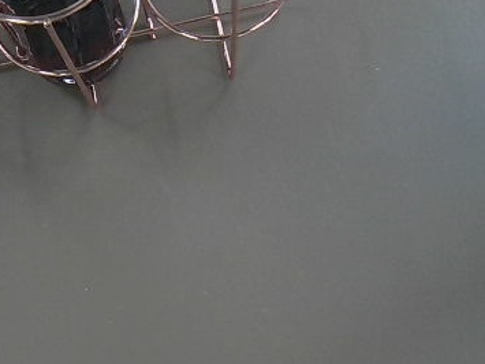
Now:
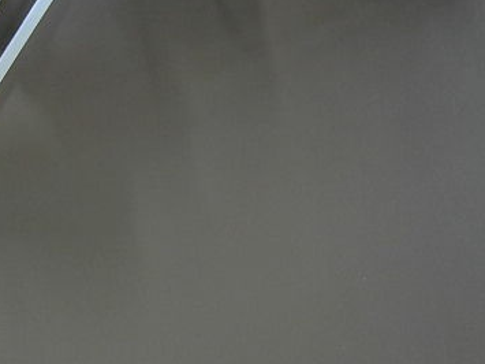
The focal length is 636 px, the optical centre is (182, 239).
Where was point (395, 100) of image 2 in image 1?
out of view
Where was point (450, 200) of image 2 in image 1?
[17, 360]
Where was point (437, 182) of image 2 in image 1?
[8, 342]
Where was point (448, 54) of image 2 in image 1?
[27, 222]
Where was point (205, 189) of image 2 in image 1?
out of view
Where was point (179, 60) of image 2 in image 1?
out of view
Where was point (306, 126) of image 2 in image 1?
out of view
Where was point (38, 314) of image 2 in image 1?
out of view
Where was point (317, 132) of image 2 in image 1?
out of view
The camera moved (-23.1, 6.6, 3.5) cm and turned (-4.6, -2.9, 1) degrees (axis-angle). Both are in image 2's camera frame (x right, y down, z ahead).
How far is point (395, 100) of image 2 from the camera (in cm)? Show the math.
In image 1: out of view, so can't triangulate
Estimated depth ≈ 36.9 cm
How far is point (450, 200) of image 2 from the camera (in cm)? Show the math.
In image 1: (17, 360)
Lens distortion: small
Corrected for the turn = (17, 360) rotated by (4.6, 2.9, -1) degrees = (54, 309)
Shift in x = 54 - 450 = -396 px
Pixels from centre = 54 - 182 = -128 px
Depth = (focal length · move right - pixels from centre · move ahead) / shift = (636 · (-23.1) - (-128) · 3.5) / (-396) = (-14691.6 - (-448)) / (-396) = -14243.6 / (-396) = 36.0 cm
